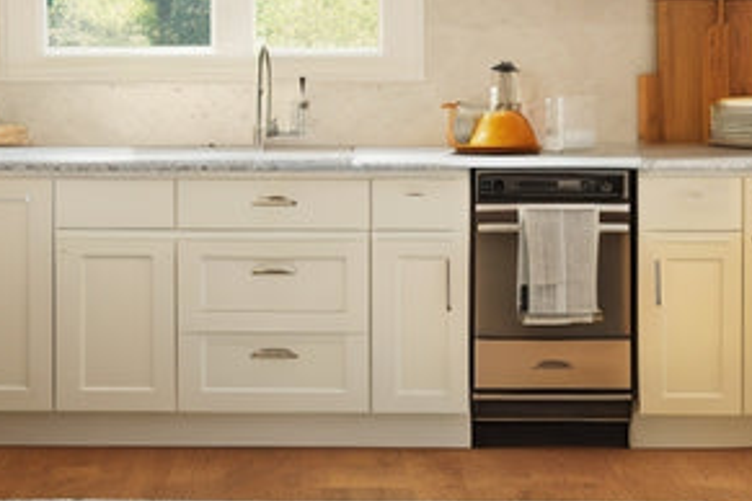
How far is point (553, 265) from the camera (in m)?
5.129
